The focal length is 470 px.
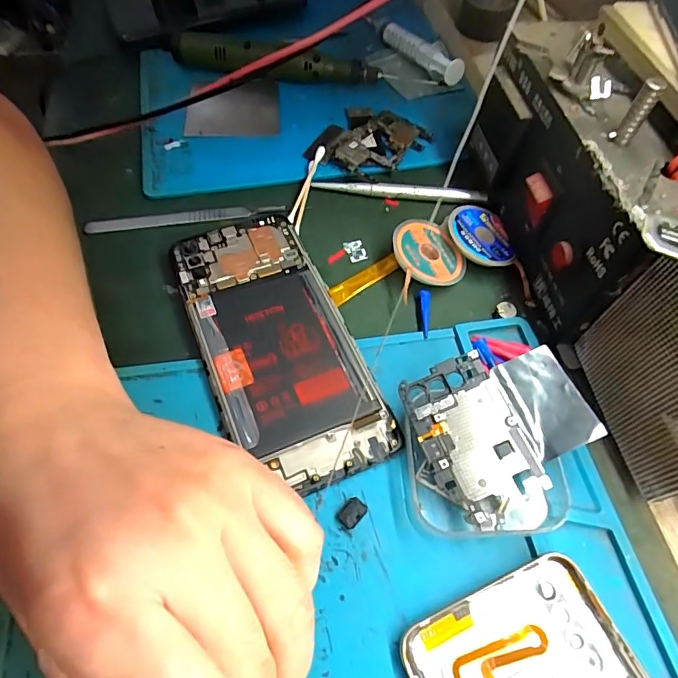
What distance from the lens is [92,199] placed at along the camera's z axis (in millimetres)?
298

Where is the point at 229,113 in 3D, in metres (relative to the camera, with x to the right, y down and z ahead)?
(-0.086, -0.177, 0.367)

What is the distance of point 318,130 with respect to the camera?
1.085 ft

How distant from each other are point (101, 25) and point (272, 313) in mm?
672

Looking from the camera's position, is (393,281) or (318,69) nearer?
(393,281)

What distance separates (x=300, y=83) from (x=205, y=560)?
0.35 m

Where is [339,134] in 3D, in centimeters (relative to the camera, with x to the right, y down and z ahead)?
(0.0, -14.0, 32.1)

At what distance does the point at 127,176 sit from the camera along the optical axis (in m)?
0.30

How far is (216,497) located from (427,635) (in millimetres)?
99

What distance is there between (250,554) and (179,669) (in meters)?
0.04

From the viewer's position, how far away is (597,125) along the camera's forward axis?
21.2 cm

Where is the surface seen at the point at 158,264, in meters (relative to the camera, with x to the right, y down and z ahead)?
(-0.103, -0.043, 0.267)

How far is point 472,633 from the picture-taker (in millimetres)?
176

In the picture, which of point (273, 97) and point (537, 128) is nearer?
point (537, 128)

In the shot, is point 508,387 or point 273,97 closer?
point 508,387

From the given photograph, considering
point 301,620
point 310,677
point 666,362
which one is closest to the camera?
point 301,620

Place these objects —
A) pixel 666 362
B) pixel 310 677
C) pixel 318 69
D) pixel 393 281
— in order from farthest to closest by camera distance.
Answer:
pixel 318 69 > pixel 393 281 > pixel 666 362 > pixel 310 677

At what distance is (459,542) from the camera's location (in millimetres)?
192

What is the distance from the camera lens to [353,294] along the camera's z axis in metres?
0.26

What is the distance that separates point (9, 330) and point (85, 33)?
2.461 feet

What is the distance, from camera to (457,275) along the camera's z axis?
0.863ft

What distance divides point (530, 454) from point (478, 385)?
3.5 centimetres

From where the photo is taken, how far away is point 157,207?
0.29 m
